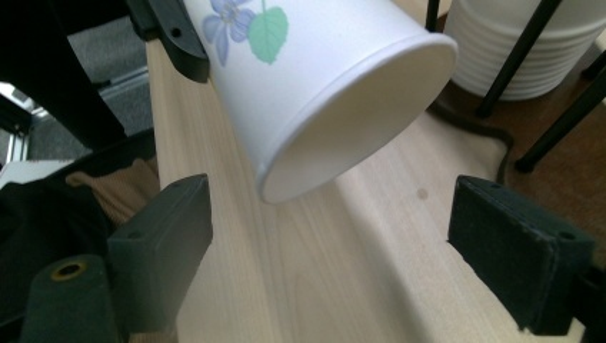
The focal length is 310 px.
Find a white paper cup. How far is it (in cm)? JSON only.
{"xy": [330, 69], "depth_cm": 6.0}
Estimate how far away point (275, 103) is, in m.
0.07
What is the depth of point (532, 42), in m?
0.13
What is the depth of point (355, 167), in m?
0.19
